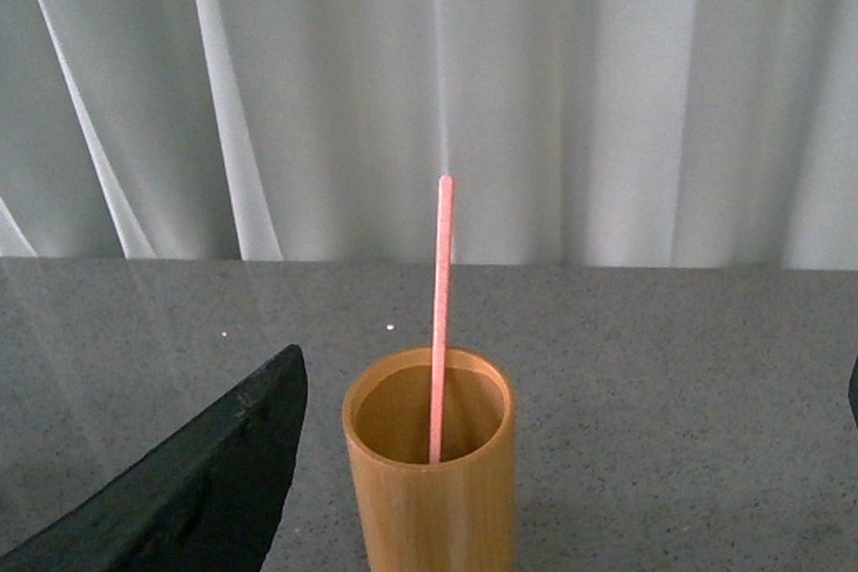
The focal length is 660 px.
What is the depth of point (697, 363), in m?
0.520
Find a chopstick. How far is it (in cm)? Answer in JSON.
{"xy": [441, 310], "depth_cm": 33.7}
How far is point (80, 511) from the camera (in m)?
0.066
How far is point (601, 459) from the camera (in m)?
0.439
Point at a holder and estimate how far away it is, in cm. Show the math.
Pixel: (431, 476)
Edges: (354, 477), (515, 475)
Size in pixels = √((515 − 354)² + (477 − 475)²) = 161 px
True size ≈ 7.5 cm
Distance = focal length × true size / size in pixels = 660 × 7.5 / 161 = 30.7 cm
